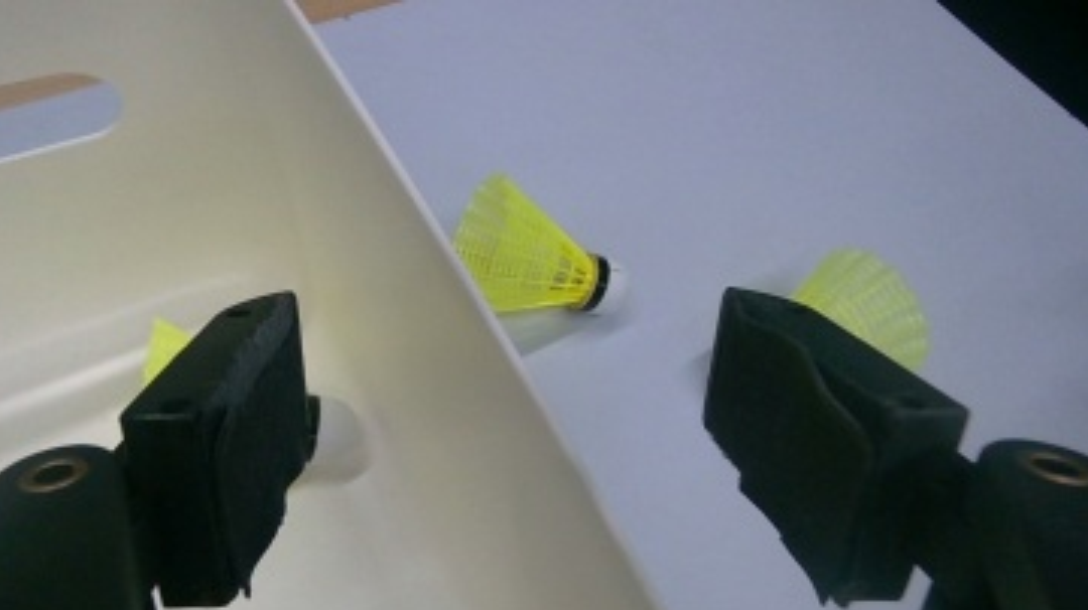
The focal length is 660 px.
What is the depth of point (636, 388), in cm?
30.1
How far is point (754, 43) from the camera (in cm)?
42.0
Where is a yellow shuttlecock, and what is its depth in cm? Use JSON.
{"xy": [856, 291], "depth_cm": 27.8}
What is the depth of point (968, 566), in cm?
6.5
